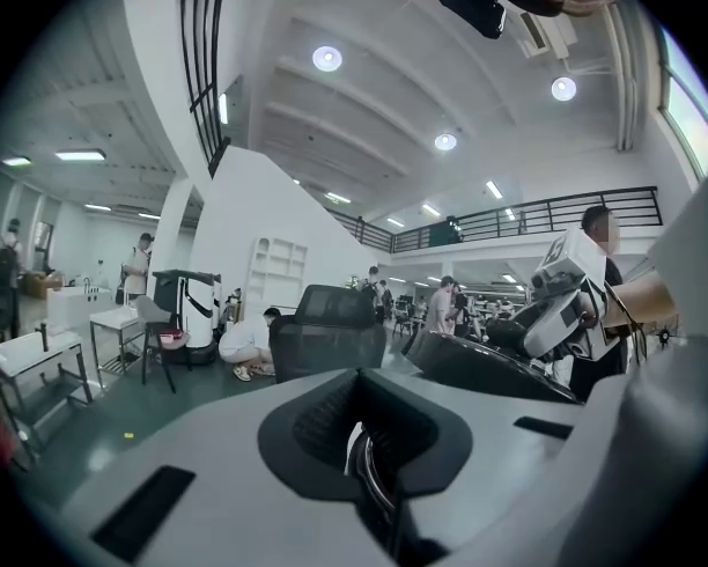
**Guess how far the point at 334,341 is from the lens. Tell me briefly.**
Relative to the camera, the point at 334,341 sits at a depth of 72.7 centimeters.

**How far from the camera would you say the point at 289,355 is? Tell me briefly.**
Seen from the camera, the point at 289,355 lies at a depth of 65.7 centimeters.

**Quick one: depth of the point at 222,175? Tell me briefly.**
The point at 222,175 is at a depth of 285.9 centimeters.

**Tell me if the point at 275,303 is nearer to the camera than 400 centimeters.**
yes

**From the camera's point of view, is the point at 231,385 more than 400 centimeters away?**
no

